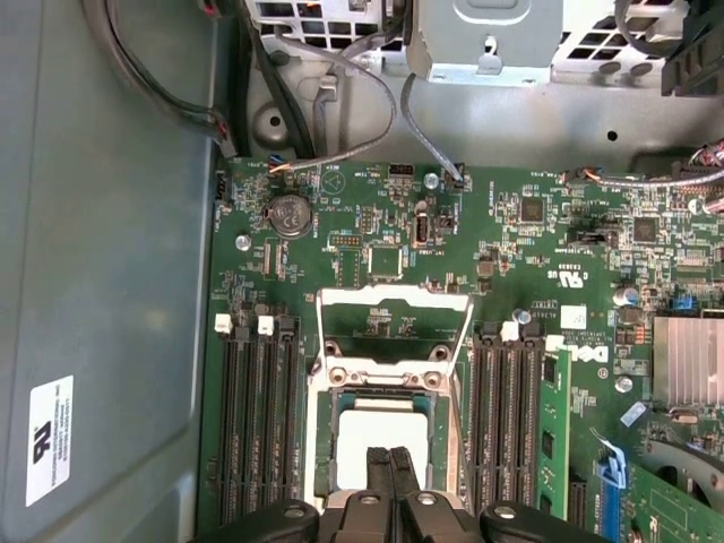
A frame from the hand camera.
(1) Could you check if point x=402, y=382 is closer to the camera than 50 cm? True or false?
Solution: True.
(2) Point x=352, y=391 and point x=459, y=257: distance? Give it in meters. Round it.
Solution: 0.09
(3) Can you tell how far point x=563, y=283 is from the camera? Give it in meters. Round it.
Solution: 0.23
